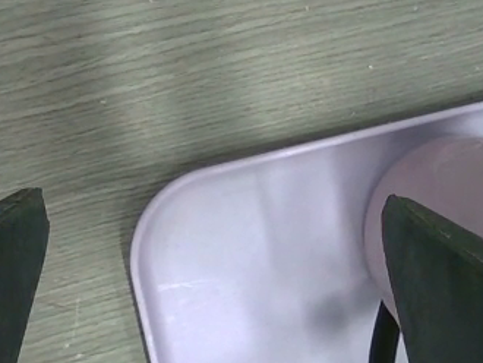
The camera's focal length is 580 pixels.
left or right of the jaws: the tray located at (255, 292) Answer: right
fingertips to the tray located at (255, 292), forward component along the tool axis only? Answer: 2.1 centimeters
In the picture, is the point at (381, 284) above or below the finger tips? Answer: below
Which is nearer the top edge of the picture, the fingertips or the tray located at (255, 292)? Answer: the fingertips
